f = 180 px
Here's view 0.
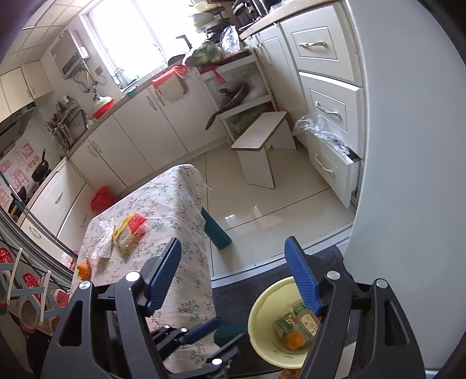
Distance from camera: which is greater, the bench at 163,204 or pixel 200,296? bench at 163,204
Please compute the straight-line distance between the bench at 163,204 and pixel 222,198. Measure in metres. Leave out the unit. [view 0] 0.599
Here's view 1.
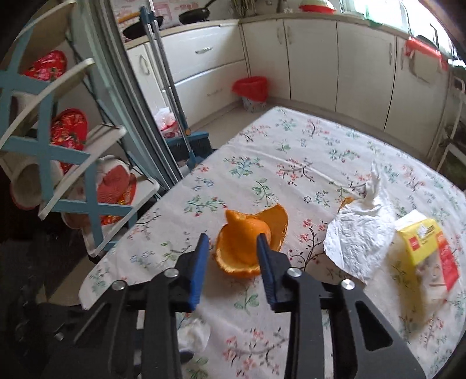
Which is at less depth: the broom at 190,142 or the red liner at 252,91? broom
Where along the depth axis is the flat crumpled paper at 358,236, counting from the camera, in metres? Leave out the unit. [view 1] 0.128
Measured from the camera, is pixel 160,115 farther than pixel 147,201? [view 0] yep
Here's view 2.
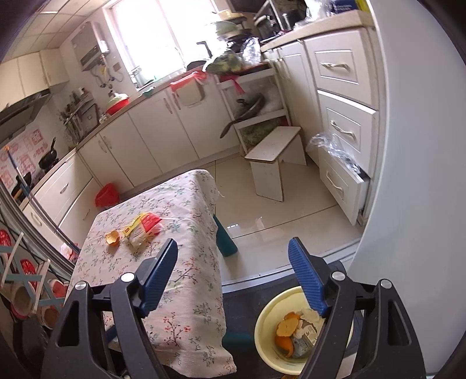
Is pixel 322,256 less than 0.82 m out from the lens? yep
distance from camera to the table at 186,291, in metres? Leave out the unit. 0.254
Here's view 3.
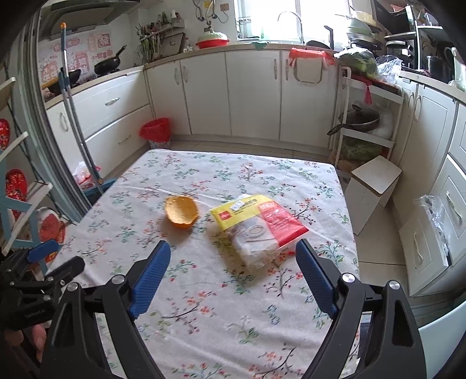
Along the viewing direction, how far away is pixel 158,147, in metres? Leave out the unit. 1.339
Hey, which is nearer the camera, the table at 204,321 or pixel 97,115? table at 204,321
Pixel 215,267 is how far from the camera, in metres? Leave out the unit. 0.212
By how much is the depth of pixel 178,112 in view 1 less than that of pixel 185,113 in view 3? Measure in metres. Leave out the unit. 0.691
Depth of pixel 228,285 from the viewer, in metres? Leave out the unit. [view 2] 0.669
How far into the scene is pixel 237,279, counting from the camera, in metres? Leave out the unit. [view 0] 0.653
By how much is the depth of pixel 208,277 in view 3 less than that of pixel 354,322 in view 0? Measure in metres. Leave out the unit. 0.150
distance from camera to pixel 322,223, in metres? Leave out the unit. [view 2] 0.730
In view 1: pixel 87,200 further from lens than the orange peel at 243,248 yep
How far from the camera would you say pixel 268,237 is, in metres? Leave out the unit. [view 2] 0.786
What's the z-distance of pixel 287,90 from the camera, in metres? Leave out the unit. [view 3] 0.959
